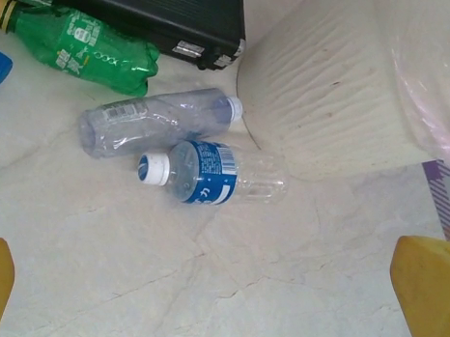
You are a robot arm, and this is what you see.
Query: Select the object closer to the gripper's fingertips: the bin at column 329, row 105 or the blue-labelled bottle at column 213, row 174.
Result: The blue-labelled bottle.
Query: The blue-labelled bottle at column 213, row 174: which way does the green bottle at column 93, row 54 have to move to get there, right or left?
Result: Right.
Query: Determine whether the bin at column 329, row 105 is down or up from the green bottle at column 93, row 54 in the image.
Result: Down.
